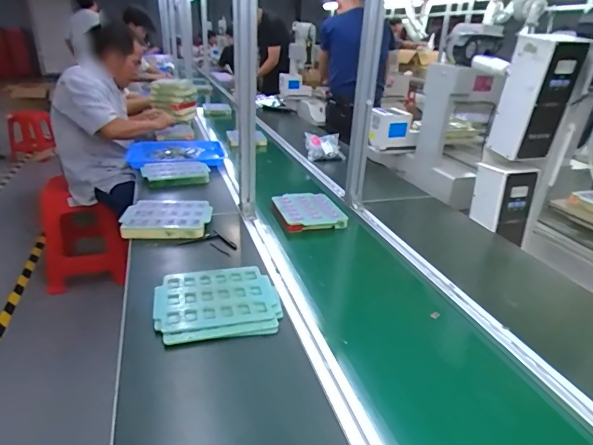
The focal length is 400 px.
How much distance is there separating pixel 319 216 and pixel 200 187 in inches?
18.81

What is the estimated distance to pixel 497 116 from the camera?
1099mm

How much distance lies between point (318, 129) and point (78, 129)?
1388 mm

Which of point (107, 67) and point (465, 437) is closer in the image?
point (465, 437)

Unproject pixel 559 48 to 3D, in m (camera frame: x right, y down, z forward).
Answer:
(0.608, -0.402, 0.922)

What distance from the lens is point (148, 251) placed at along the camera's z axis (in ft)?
3.144

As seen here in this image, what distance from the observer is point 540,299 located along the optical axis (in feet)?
3.557

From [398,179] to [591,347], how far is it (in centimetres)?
91.7

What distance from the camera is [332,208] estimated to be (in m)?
1.181

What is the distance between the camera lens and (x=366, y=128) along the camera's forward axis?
1204 millimetres

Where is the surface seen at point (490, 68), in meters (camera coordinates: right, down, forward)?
(0.607, -0.481, 1.248)

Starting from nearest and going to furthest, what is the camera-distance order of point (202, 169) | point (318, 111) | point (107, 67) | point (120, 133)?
point (202, 169), point (120, 133), point (107, 67), point (318, 111)

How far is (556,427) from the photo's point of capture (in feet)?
3.199

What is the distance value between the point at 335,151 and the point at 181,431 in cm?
139.5

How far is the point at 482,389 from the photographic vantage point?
1106mm

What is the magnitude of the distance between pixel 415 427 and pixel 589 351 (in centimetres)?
49.8

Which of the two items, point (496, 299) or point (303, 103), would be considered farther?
point (303, 103)

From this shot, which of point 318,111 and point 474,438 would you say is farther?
point 318,111

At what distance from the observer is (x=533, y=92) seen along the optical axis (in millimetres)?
976

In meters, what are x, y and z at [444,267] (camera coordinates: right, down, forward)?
(0.471, 0.144, 1.267)

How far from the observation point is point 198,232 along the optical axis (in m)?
1.008

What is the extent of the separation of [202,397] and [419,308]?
855 mm

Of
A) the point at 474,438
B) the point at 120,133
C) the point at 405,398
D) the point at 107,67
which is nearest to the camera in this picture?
the point at 474,438
